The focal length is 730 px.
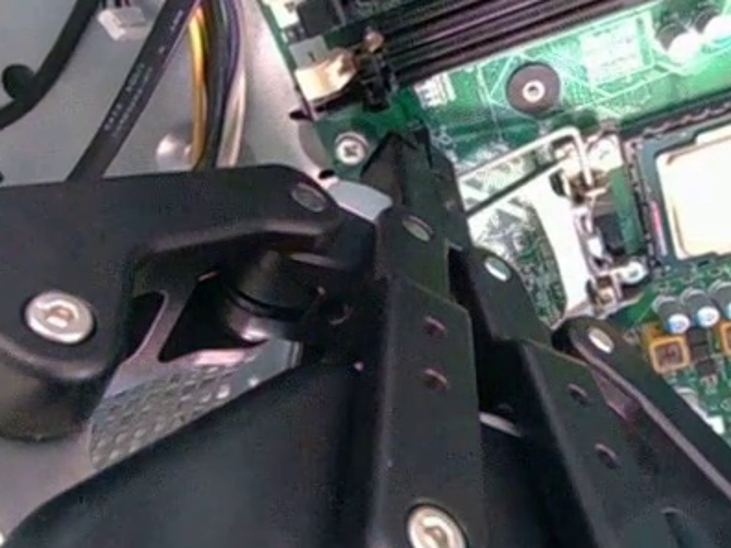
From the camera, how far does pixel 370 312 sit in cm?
9.7

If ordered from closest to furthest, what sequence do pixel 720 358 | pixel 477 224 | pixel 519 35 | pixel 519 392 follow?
1. pixel 519 392
2. pixel 519 35
3. pixel 477 224
4. pixel 720 358

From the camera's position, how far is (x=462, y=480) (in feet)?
0.238

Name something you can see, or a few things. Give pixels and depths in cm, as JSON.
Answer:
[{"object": "bright metal clip", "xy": [589, 203], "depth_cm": 17.6}, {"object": "black-framed socket", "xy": [719, 102], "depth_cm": 16.3}]

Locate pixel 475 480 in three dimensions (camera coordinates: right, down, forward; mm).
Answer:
(11, 20, 73)

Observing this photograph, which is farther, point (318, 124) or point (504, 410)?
point (318, 124)

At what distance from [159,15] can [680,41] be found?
10.8 cm

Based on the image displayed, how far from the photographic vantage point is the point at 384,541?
62 millimetres

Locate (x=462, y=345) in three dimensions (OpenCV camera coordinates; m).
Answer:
(0.012, 0.009, 0.094)

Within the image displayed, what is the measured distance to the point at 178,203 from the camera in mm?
97

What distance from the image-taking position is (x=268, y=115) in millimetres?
180

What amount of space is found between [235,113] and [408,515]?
12.0 centimetres

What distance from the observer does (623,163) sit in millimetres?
172

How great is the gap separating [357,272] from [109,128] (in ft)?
0.241

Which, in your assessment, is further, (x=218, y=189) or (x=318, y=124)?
(x=318, y=124)

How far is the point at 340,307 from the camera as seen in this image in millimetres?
113

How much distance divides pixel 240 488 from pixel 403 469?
1.5 cm

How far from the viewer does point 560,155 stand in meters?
0.169
